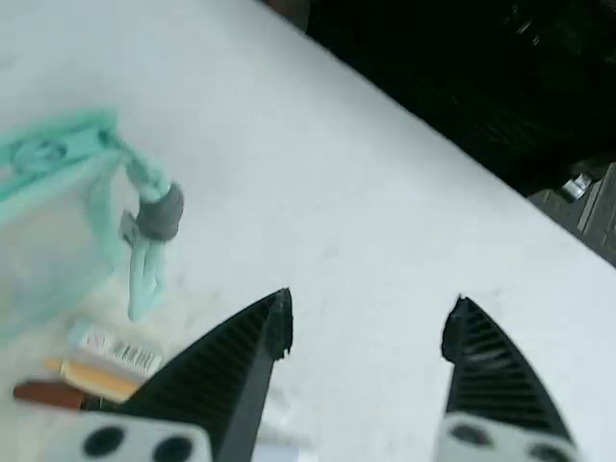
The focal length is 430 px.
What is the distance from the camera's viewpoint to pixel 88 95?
0.34 meters

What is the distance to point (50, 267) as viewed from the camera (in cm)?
29.3

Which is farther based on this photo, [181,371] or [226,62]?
[226,62]

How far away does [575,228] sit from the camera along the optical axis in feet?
4.09

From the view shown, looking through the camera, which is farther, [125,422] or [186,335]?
[186,335]

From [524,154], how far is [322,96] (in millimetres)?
271

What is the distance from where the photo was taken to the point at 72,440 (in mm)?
71

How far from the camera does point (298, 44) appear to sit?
0.41 meters

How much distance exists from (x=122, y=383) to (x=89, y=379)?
2.0 centimetres

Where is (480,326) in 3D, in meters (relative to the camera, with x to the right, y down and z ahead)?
(0.043, 0.025, 0.114)

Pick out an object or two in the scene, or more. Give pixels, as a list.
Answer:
- toggle (158,211)

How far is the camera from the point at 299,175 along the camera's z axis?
365mm

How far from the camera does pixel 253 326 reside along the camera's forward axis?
112 millimetres

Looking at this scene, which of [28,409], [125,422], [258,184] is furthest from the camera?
[258,184]

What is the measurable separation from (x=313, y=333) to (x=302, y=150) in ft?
0.51

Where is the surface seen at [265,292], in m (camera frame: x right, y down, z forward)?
(-0.039, 0.046, 0.325)

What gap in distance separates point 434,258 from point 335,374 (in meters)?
0.13

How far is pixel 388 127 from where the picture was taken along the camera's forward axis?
405 millimetres
